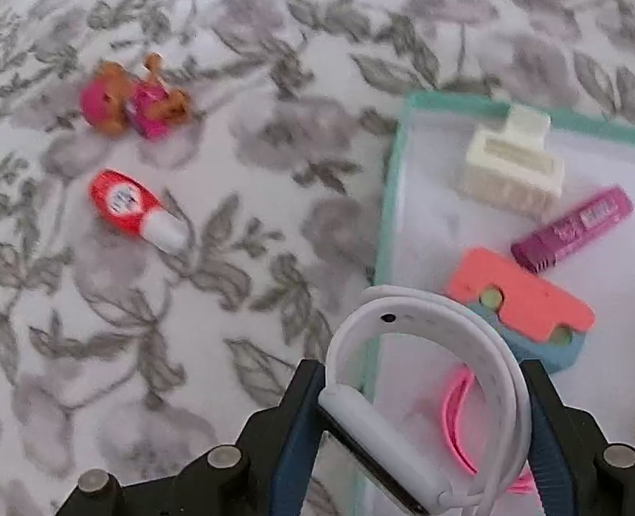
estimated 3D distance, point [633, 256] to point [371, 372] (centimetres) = 15.9
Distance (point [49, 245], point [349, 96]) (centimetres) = 21.5
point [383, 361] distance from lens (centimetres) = 20.6
